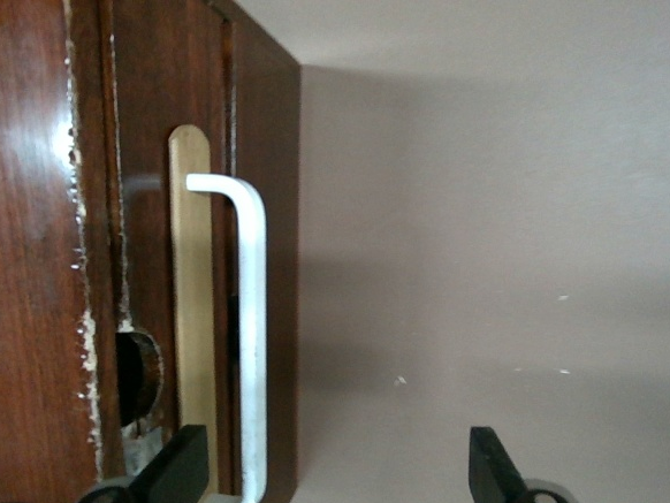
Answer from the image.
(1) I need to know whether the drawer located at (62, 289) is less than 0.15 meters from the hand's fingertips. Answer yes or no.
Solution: yes
